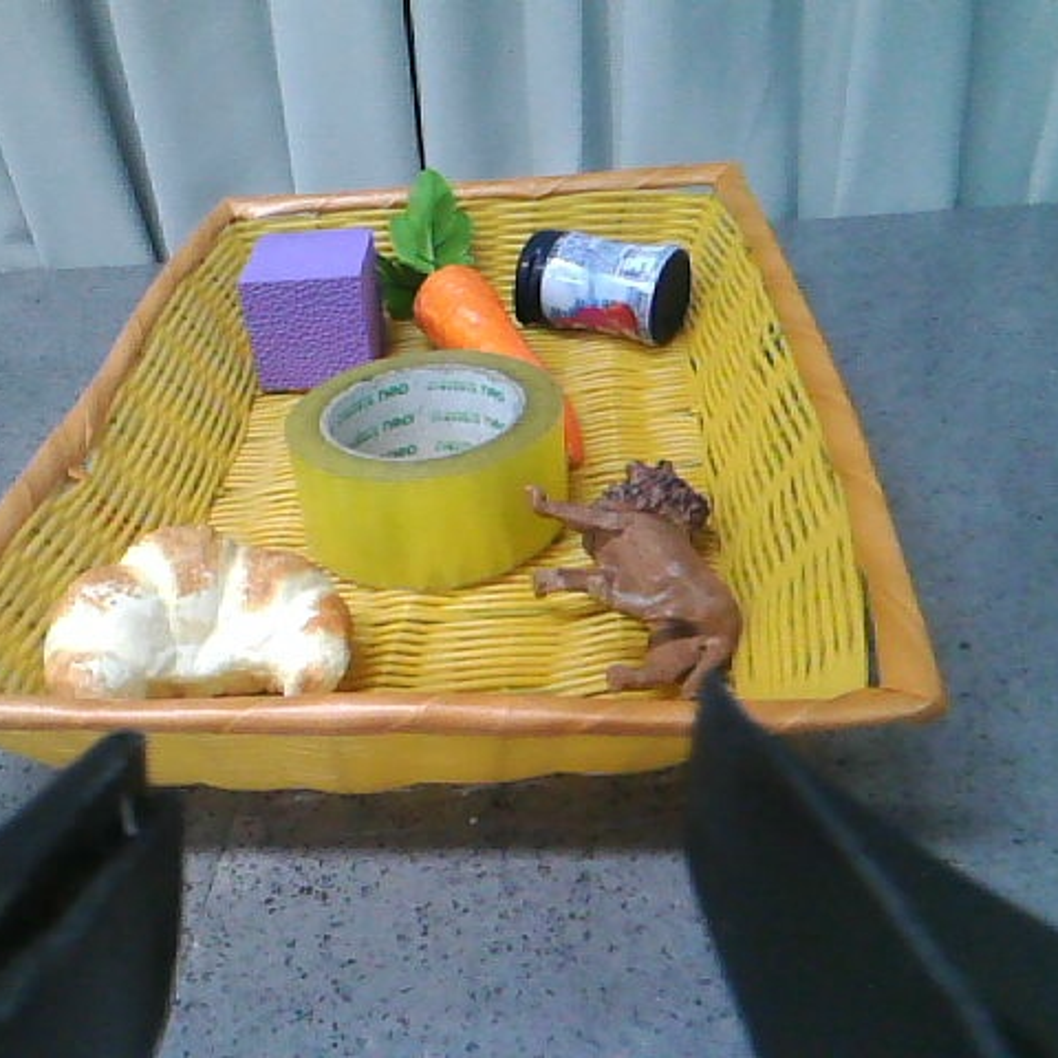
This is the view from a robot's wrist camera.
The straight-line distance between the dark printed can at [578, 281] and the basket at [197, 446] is 204 mm.
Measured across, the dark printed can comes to 44 mm.
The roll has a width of 104 mm.
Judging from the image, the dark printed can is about 87 mm long.
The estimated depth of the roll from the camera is 475 mm.
